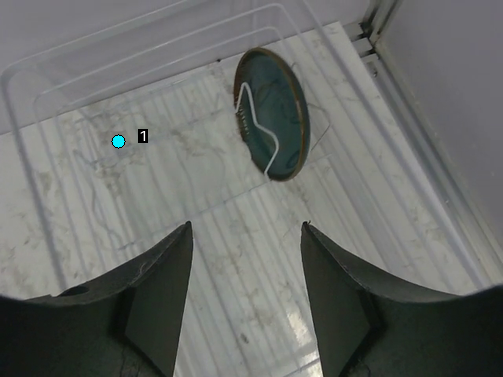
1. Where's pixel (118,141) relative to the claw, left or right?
Left.
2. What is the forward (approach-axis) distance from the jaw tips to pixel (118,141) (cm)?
About 22.4 cm.
